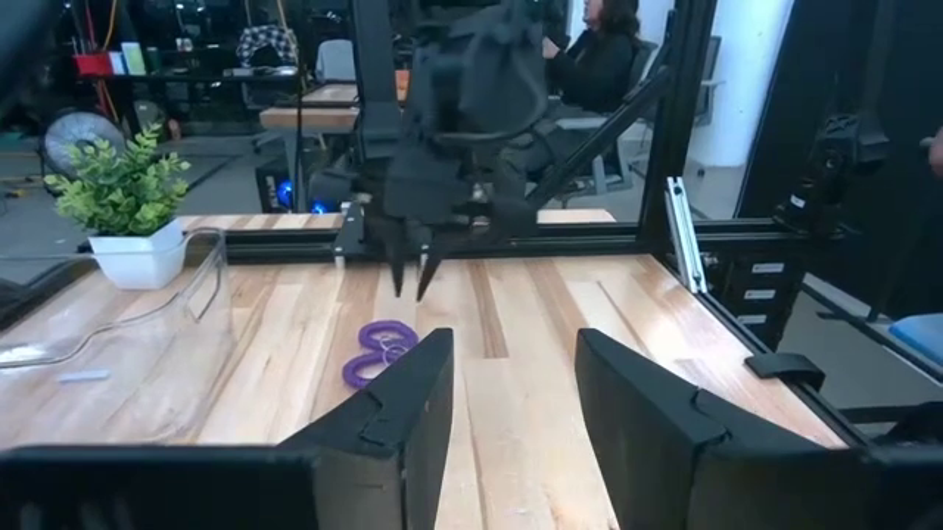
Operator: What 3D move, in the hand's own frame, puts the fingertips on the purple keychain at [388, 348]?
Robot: Go 0.093 m left, 0.168 m down and 0.300 m forward.
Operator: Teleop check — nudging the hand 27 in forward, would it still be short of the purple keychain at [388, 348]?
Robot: No.
